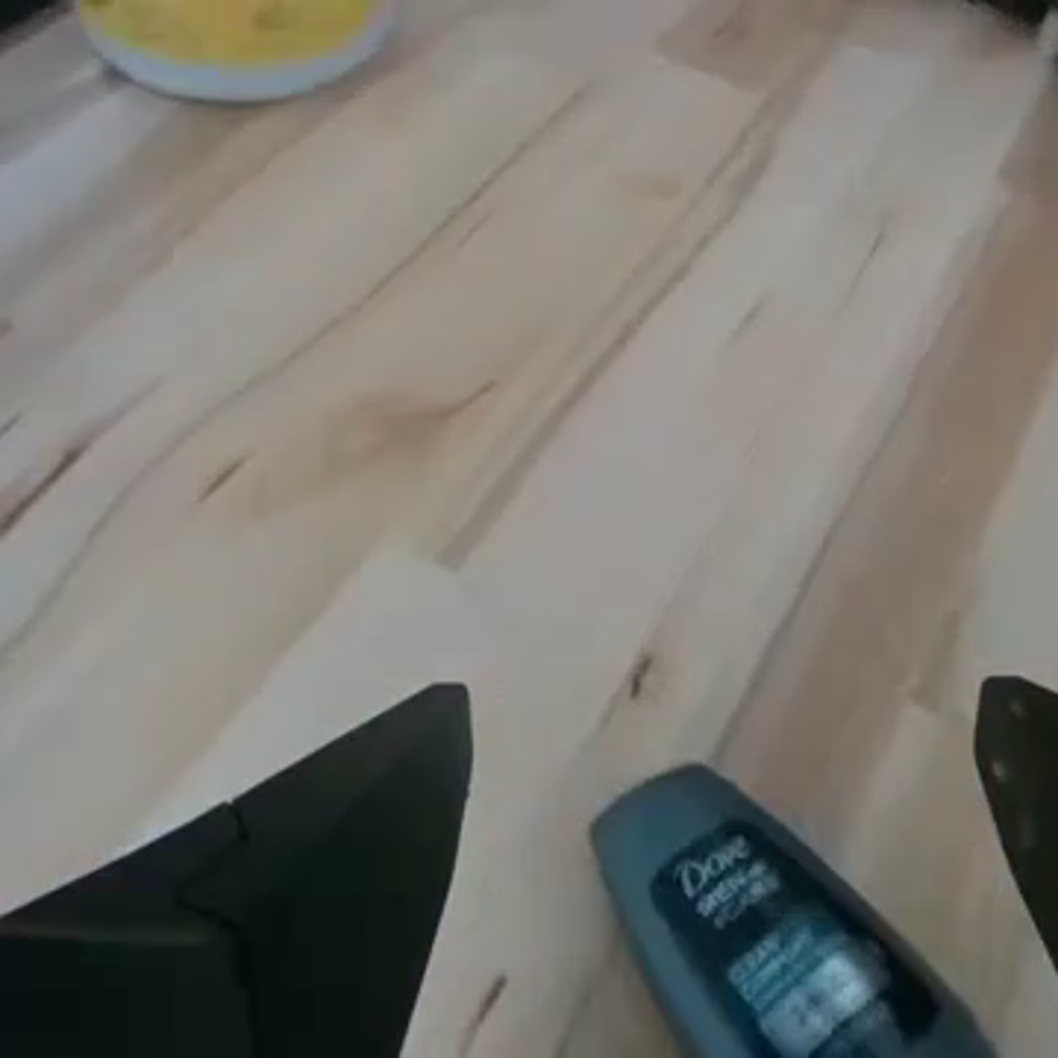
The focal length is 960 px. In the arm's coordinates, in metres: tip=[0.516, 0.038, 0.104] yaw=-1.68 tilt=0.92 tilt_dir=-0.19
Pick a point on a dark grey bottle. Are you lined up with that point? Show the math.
Dark grey bottle: pixel (750, 927)
Going straight down, the gripper lands at: (662, 877)
Error right in the image ≈ 0.015 m
Error up in the image ≈ -0.010 m
Image right, in the arm's axes = (cos(yaw), sin(yaw)) = (cos(-1.68), sin(-1.68)) = (-0.109, -0.994)
Image up, in the arm's axes = (-sin(yaw), cos(yaw)) = (0.994, -0.109)
Move = error right × image right + error up × image up = 0.015 × (-0.109, -0.994) + (-0.010) × (0.994, -0.109) = (-0.012, -0.014) m
New position = tip + move = (0.516, 0.038) + (-0.012, -0.014) = (0.504, 0.024) m
Length of the move = √((-0.012)² + (-0.014)²) = 0.018 m
Lined up (within 0.02 m)? 0.018 < 0.02, so yes
